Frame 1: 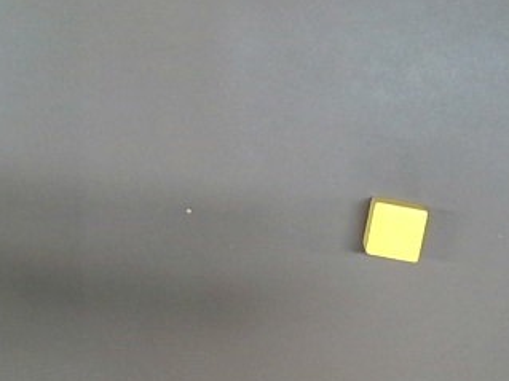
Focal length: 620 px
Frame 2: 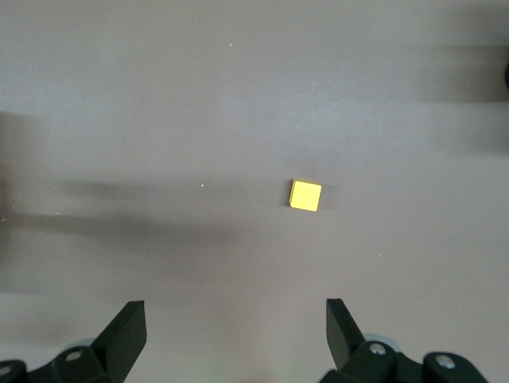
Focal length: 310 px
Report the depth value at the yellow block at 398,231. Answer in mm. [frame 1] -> I'd say 564 millimetres.
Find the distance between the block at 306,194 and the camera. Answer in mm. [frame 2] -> Somewhere near 573 millimetres.
